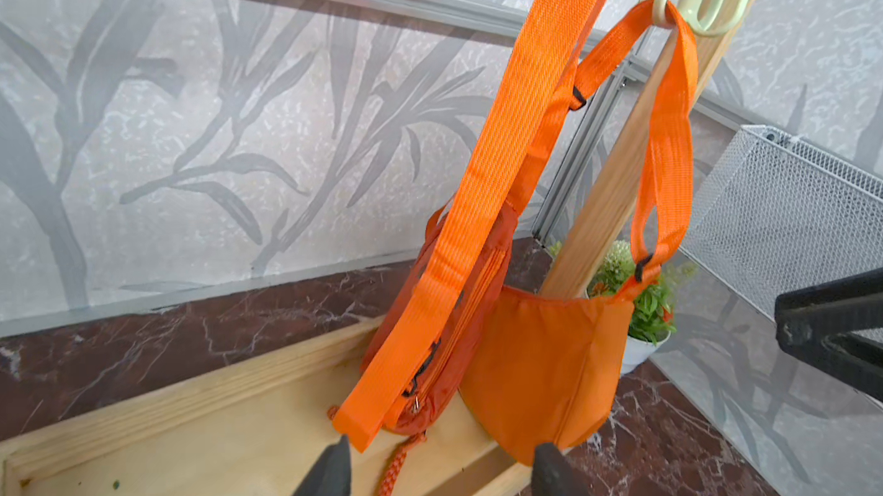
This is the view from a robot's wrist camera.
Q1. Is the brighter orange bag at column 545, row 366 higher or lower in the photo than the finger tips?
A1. higher

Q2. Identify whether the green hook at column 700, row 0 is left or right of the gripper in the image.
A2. right

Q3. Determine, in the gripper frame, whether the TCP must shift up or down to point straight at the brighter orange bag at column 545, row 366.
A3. down

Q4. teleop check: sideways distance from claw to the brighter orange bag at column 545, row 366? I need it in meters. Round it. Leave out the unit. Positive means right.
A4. 0.11

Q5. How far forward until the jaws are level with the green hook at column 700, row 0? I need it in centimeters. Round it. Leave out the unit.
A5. 30

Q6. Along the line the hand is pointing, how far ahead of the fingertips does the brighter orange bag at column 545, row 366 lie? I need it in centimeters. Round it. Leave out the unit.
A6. 27

